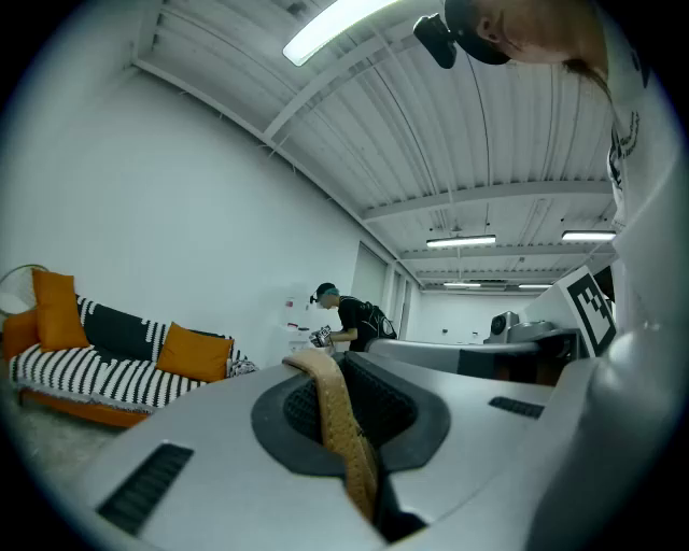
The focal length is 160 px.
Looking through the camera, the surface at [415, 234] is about 141.2 in away.
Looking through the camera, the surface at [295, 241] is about 83.3 in away.
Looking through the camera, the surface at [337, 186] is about 96.4 in away.
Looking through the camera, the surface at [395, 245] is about 171.7 in away.
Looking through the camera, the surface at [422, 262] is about 194.5 in away.
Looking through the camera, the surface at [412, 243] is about 160.0 in away.
